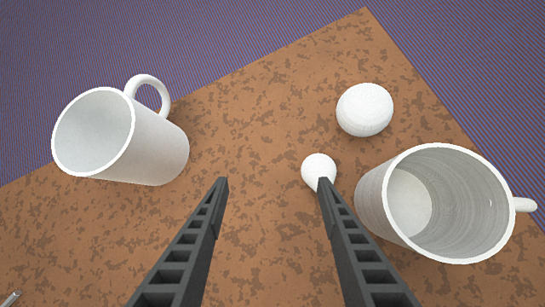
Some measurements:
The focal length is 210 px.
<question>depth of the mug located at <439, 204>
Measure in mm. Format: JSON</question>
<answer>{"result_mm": 205}</answer>
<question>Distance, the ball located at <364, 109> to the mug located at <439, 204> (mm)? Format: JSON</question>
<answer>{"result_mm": 118}</answer>
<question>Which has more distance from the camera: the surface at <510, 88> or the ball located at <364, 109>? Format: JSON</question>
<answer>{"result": "surface at <510, 88>"}</answer>
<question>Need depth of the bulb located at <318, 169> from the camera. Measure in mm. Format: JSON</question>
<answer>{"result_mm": 211}</answer>
